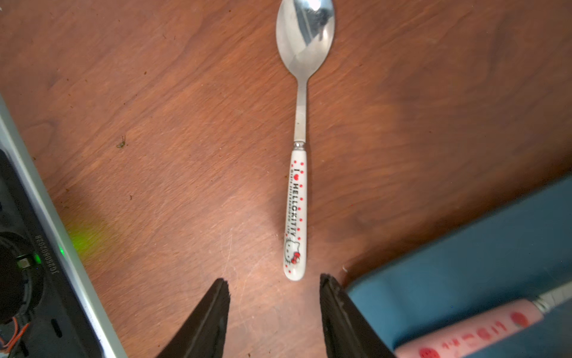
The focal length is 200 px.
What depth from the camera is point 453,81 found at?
0.12m

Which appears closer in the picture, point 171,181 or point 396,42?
point 396,42

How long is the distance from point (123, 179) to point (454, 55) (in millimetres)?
246

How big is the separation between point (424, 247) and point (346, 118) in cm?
8.9

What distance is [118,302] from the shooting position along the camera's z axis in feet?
0.54

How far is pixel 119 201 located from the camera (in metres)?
0.16

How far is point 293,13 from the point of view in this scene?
0.430 ft

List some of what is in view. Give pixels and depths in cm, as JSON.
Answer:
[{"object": "tray", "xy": [464, 247], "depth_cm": 12.2}]

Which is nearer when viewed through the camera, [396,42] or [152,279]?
[396,42]

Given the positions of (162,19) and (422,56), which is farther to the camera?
(162,19)

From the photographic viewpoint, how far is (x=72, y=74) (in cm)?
16.0

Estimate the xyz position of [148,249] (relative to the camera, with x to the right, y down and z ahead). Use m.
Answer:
(-0.101, 0.055, 0.159)

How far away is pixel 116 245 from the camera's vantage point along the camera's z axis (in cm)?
16.2

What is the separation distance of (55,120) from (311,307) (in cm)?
24.4

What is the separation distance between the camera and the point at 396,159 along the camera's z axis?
130 millimetres

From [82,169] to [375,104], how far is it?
0.23 m

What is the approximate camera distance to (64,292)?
165mm

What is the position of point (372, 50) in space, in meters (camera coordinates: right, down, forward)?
(0.063, -0.076, 0.131)
